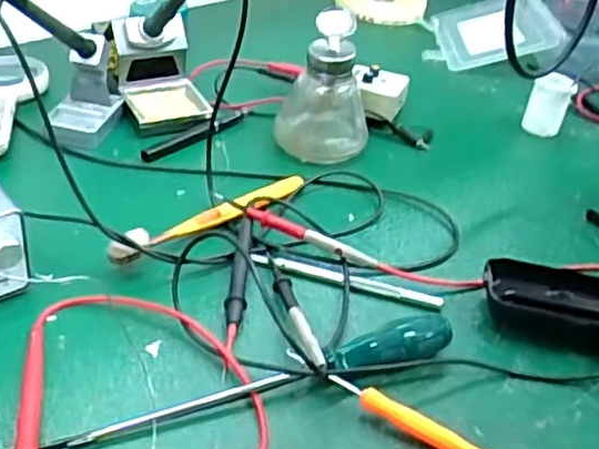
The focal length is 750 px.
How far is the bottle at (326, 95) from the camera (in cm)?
64.8
